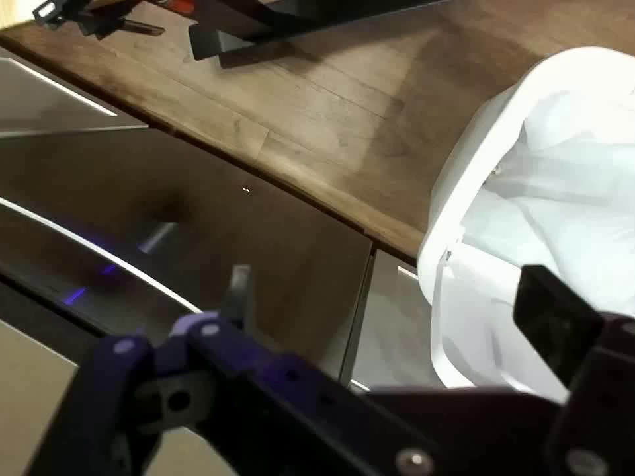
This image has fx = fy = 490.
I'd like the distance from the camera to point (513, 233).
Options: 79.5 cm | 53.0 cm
79.5 cm
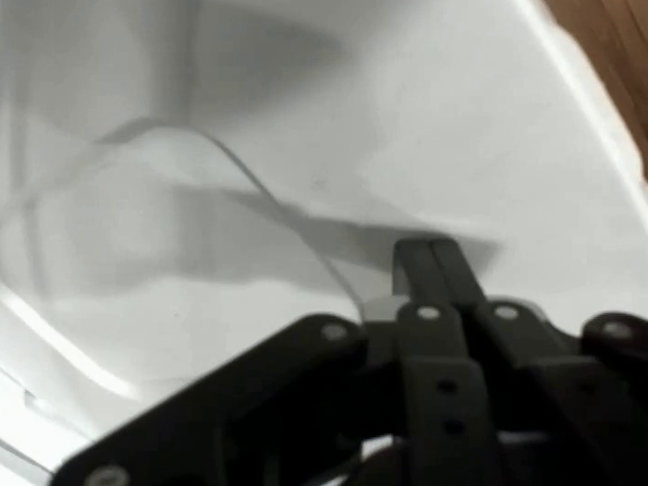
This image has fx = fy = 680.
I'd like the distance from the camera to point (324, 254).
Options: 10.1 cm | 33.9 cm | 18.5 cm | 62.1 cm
18.5 cm
